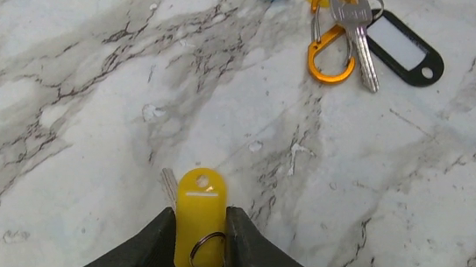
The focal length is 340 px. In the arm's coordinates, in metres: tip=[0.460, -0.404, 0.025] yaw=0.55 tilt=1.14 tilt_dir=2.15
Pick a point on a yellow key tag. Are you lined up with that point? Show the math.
Yellow key tag: at (202, 189)
Where the gripper would land if it went straight down: (201, 215)
Gap right in the picture ≈ 0.000 m
Gap up in the picture ≈ 0.012 m
Picture right, in the arm's axes = (cos(yaw), sin(yaw)) = (cos(0.55), sin(0.55)) = (0.853, 0.523)
Picture up, in the arm's axes = (-sin(yaw), cos(yaw)) = (-0.523, 0.853)
Move = gap right × picture right + gap up × picture up = 0.000 × (0.853, 0.523) + 0.012 × (-0.523, 0.853) = (-0.006, 0.010) m
New position = tip + move = (0.460, -0.404) + (-0.006, 0.010) = (0.454, -0.394) m
Distance to move = √((-0.006)² + 0.010²) = 0.012 m
Lined up (within 0.02 m)? 0.012 < 0.02, so yes
